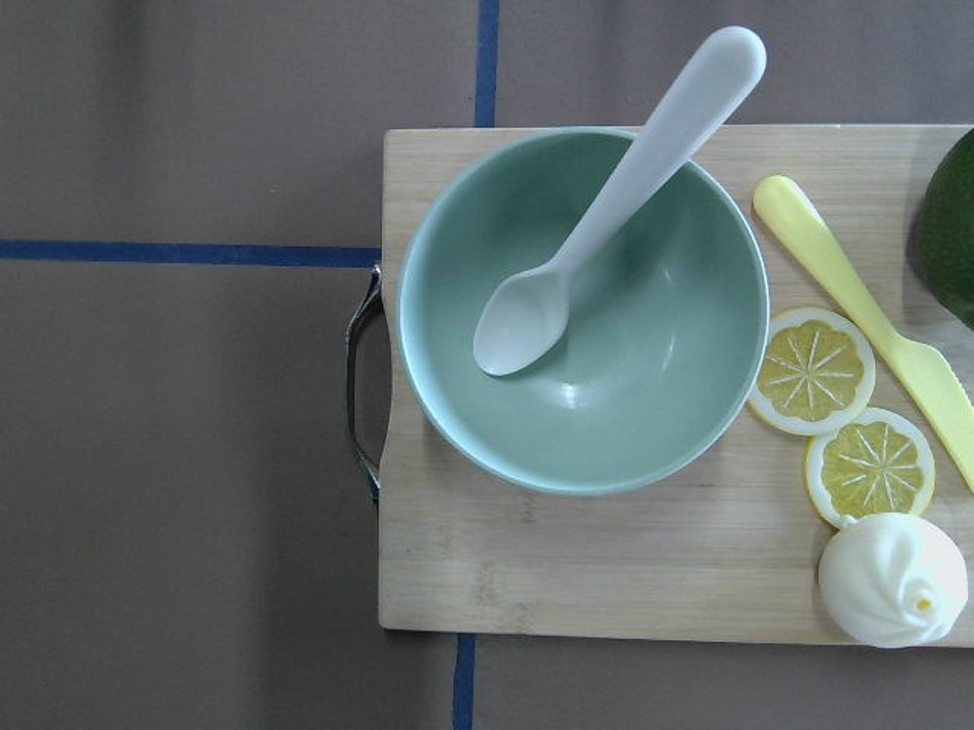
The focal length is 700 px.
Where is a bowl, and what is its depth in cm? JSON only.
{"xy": [579, 304], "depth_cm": 31.0}
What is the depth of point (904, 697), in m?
0.334
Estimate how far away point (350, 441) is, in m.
0.349
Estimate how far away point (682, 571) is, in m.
0.329
